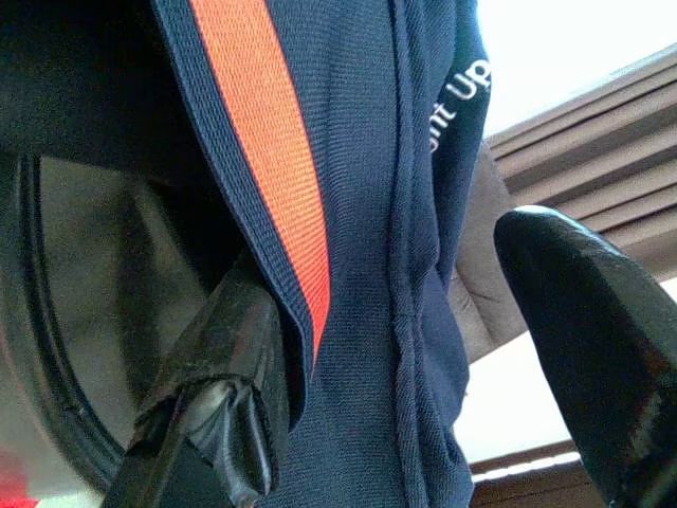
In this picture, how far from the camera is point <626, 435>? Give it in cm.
Somewhere near 6.3 cm.

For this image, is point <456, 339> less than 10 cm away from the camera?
No.

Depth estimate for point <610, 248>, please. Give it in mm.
About 76 mm from the camera.

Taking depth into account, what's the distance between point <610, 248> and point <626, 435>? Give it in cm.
Somewhere around 3.1 cm.

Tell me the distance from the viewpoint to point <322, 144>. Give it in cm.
About 9.5 cm from the camera.

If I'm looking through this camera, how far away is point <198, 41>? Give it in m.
Its depth is about 0.066 m.

